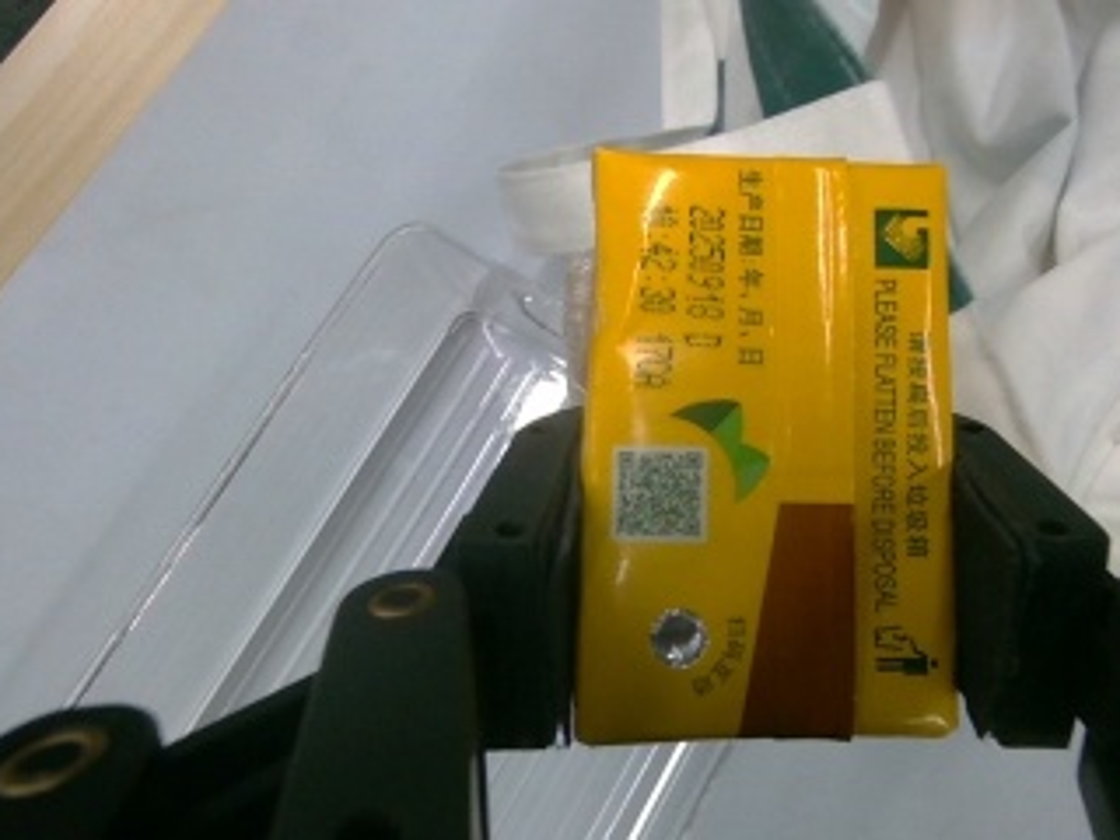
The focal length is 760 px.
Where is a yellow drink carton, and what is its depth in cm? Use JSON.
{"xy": [757, 435], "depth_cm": 8.4}
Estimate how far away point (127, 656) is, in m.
0.27
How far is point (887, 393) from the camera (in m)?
0.09
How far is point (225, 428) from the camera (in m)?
0.28
